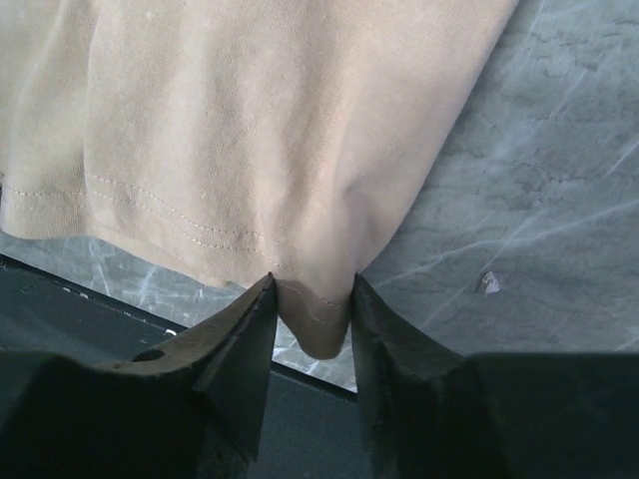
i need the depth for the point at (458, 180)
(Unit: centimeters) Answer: ~12.3 centimeters
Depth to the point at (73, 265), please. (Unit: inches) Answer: ~7.7 inches
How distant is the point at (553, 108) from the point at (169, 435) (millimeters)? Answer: ~119 millimeters
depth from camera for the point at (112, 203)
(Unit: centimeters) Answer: ~15.2 centimeters
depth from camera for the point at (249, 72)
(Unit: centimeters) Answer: ~11.6 centimeters
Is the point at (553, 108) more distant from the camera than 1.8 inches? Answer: Yes
